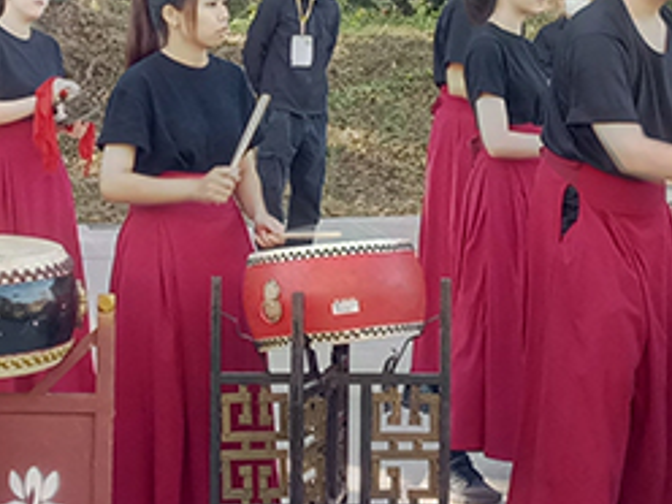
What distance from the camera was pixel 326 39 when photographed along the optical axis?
30.0ft

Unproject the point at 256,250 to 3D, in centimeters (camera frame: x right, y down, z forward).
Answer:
(-23, 0, 486)

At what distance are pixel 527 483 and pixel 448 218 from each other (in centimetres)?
158

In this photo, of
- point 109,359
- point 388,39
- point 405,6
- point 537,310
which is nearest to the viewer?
point 109,359

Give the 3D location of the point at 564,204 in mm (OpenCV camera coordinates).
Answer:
(628, -133, 4848)

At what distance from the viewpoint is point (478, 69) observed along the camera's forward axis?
5.65 meters

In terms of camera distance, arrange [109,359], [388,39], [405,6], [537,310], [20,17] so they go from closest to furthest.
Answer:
[109,359] < [537,310] < [20,17] < [388,39] < [405,6]

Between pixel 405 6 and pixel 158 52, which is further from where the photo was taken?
pixel 405 6

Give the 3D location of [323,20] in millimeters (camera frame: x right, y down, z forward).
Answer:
(-67, -1227, 9108)

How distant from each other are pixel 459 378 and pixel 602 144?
1556 millimetres

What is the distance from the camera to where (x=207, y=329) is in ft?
15.1

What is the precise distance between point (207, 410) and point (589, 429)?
40.8 inches

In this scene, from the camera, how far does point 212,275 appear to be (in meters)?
4.59

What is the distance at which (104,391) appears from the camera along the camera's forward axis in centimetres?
406

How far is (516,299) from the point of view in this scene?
5856 millimetres

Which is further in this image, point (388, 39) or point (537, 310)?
point (388, 39)

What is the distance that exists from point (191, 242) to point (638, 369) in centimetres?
130

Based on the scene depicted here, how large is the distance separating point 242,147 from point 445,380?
0.82 metres

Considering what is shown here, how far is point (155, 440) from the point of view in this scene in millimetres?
4595

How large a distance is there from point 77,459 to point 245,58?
5.17 m

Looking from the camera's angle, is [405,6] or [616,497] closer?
[616,497]

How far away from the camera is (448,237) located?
6245 millimetres

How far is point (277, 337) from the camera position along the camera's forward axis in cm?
429
